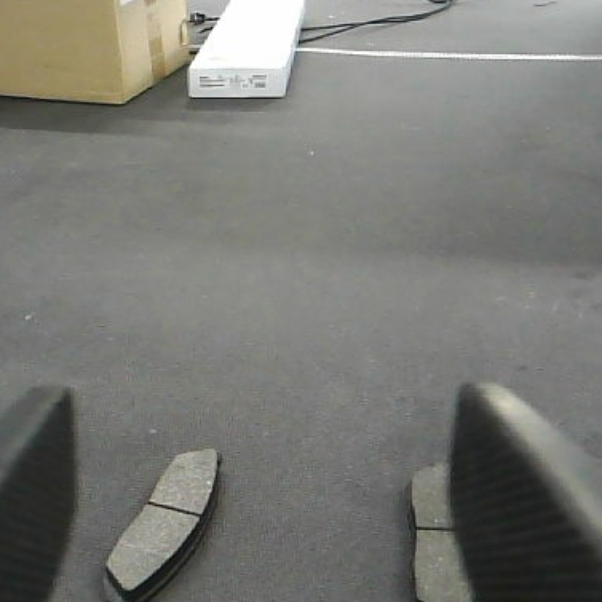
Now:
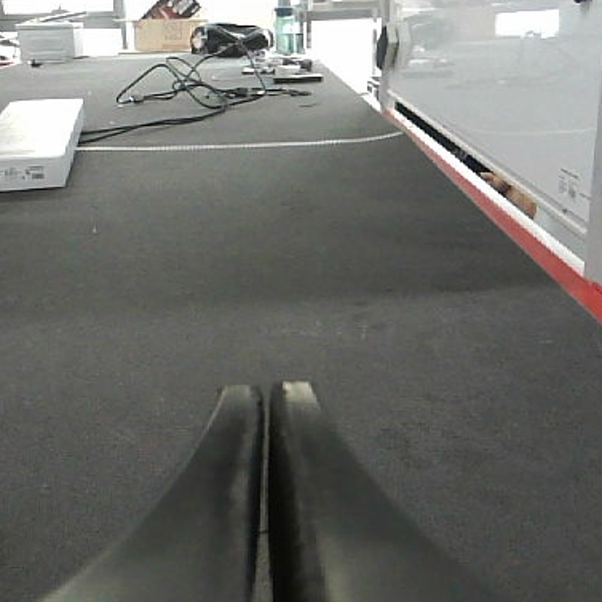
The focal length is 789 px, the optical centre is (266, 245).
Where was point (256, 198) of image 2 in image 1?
[477, 128]
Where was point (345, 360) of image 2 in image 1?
[558, 343]
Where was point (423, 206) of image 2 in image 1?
out of view
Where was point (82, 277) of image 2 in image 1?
[299, 207]
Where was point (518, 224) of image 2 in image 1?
out of view
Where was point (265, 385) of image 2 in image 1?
[473, 360]
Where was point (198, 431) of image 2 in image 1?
[405, 402]
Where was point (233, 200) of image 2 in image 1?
[453, 128]
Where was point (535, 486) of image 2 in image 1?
out of view
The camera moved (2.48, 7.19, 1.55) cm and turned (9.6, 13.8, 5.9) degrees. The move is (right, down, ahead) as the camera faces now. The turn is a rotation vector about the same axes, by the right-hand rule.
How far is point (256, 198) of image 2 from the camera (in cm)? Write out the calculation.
Match in image 1: (477, 128)
Lens distortion: small
Without the rotation = (477, 128) rotated by (-9.6, -13.8, -5.9) degrees = (275, 253)
Parallax in y = 253 - 198 = 55 px
Pixels from centre = 253 - 245 = 8 px
Depth = (focal length * move down - pixels from centre * move ahead) / parallax = (789 * 7.19 - 8 * 1.55) / 55 = (5672.91 - 12.4) / 55 = 5660.51 / 55 = 102.9 cm
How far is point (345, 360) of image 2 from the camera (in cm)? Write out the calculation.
Match in image 1: (558, 343)
Lens distortion: small
Without the rotation = (558, 343) rotated by (-9.6, -13.8, -5.9) degrees = (376, 451)
Parallax in y = 451 - 360 = 91 px
Pixels from centre = 451 - 245 = 206 px
Depth = (focal length * move down - pixels from centre * move ahead) / parallax = (789 * 7.19 - 206 * 1.55) / 91 = (5672.91 - 319.3) / 91 = 5353.61 / 91 = 58.8 cm
